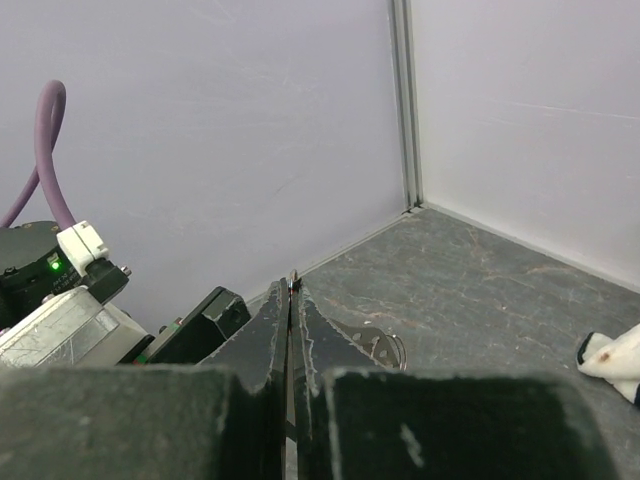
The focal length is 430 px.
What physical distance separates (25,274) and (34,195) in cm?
46.3

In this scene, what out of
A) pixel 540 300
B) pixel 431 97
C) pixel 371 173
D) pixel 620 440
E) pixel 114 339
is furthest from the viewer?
pixel 371 173

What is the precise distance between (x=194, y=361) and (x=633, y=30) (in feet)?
2.075

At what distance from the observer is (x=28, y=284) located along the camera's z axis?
0.722ft

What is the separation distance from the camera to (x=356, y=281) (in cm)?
77.7

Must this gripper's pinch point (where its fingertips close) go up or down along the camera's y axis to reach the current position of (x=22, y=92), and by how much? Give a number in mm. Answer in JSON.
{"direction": "up", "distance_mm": 212}

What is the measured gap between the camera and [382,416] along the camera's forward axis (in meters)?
0.031

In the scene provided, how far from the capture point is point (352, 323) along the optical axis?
692mm

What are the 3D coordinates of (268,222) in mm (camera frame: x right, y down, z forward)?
(-101, -34, 837)

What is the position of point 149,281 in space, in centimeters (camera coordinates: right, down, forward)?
(-30.2, 7.3, 74.8)

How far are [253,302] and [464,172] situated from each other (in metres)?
0.483

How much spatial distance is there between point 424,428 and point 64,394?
1.04 inches

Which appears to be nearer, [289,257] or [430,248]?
[430,248]

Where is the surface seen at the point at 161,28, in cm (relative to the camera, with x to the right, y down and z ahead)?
(-22.8, -30.4, 60.7)

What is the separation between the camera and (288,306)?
0.117 metres

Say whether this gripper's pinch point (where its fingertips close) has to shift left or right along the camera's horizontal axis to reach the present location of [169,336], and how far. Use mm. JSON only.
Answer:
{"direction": "left", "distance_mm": 66}

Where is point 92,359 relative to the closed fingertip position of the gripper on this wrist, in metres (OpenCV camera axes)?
(-0.082, 0.031, 0.020)

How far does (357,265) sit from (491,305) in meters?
0.246

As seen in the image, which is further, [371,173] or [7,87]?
[371,173]

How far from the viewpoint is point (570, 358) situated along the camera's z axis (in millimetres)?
570

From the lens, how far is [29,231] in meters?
0.246

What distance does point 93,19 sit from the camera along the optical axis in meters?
0.558

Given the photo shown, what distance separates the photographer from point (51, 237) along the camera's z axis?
0.236 metres

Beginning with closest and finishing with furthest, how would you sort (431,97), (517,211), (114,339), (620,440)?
(114,339), (620,440), (517,211), (431,97)

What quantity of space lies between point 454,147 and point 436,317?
36.3 centimetres

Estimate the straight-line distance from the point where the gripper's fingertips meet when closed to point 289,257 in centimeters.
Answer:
75.0

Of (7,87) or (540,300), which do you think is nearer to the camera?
(7,87)
